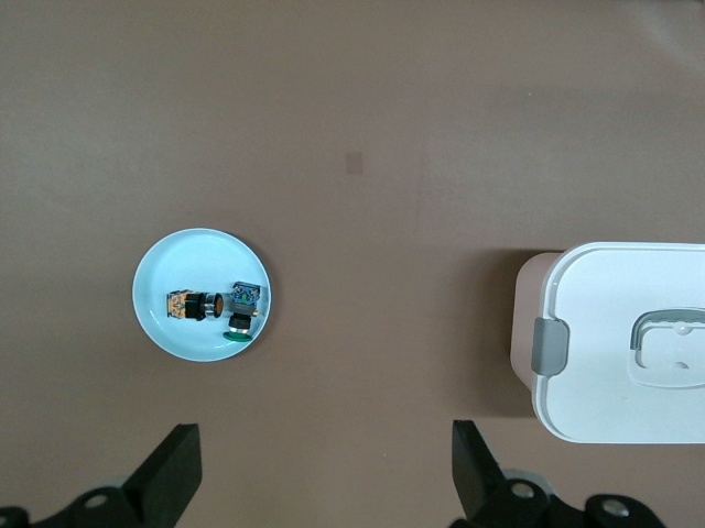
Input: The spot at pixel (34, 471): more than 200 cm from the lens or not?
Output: nope
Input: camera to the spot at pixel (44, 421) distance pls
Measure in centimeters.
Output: It's about 60.0 cm away.
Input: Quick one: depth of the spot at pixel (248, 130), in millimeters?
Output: Depth: 570 mm.
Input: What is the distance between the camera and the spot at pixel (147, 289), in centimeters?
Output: The depth is 58.1 cm.
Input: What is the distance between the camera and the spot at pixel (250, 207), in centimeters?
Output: About 58.3 cm.
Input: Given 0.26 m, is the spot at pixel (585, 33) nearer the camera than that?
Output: nope
